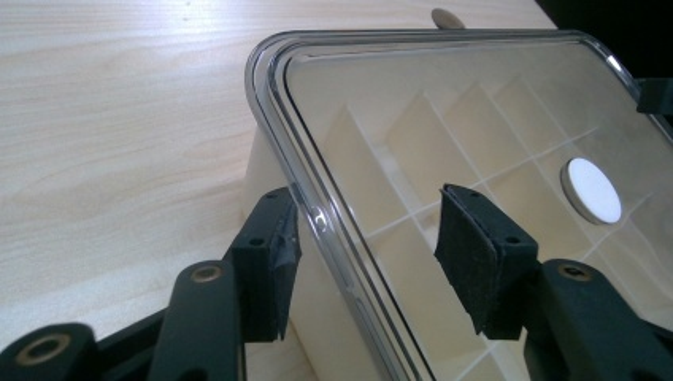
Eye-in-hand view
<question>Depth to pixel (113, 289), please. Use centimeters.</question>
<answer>14.0 cm</answer>
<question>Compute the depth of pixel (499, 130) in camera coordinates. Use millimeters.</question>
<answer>229 mm</answer>
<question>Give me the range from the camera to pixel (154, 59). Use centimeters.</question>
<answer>19.7 cm</answer>
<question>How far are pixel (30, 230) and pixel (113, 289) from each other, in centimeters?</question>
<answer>4.0 cm</answer>
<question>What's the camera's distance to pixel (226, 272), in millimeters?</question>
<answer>67 mm</answer>
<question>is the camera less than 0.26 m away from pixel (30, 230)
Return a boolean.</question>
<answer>true</answer>
